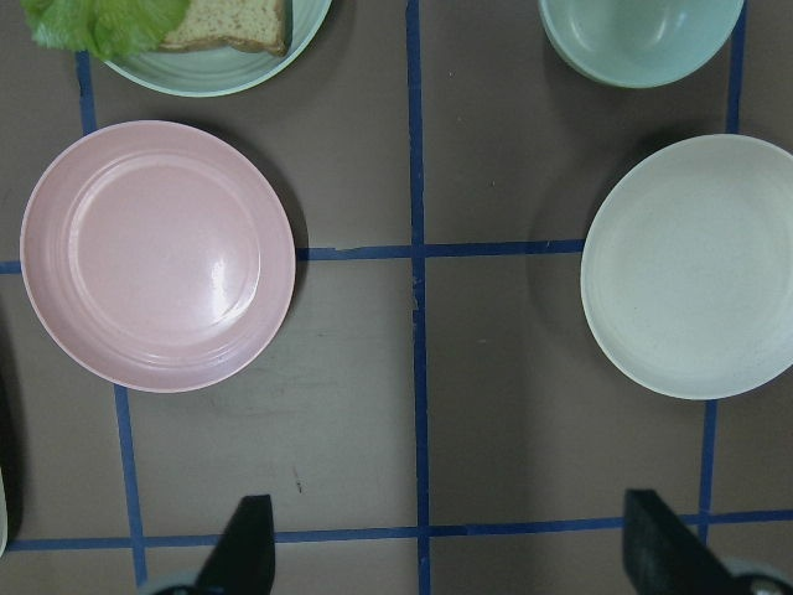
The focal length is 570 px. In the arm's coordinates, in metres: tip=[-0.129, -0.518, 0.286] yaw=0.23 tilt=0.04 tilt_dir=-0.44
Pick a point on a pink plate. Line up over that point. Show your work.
Pink plate: pixel (157, 247)
Spot straight below the gripper: (406, 320)
Gap right in the image ≈ -0.191 m
Gap up in the image ≈ 0.062 m
Image right, in the arm's axes = (cos(yaw), sin(yaw)) = (cos(0.23), sin(0.23)) = (0.974, 0.228)
Image up, in the arm's axes = (-sin(yaw), cos(yaw)) = (-0.228, 0.974)
Move = gap right × image right + gap up × image up = -0.191 × (0.974, 0.228) + 0.062 × (-0.228, 0.974) = (-0.200, 0.017) m
Target = tip + move = (-0.129, -0.518) + (-0.200, 0.017) = (-0.329, -0.501) m
Distance to move = √((-0.200)² + 0.017²) = 0.201 m
Lined up before the move (within 0.02 m)? 0.201 ≥ 0.02, so no
